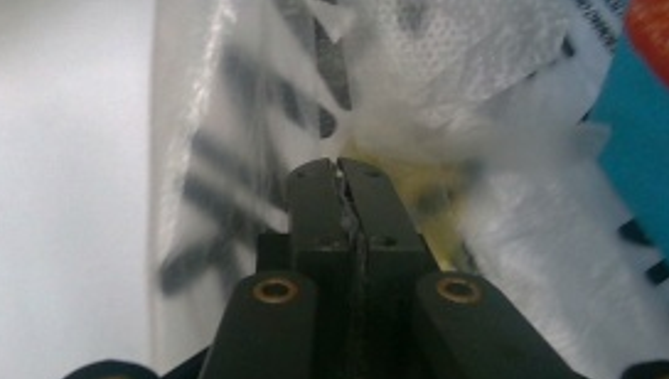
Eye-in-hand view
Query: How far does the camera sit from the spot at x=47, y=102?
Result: 0.140 m
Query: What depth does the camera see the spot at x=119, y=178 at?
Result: 0.126 m
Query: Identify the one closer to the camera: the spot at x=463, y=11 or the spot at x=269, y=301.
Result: the spot at x=269, y=301
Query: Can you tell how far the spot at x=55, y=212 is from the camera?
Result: 0.124 m
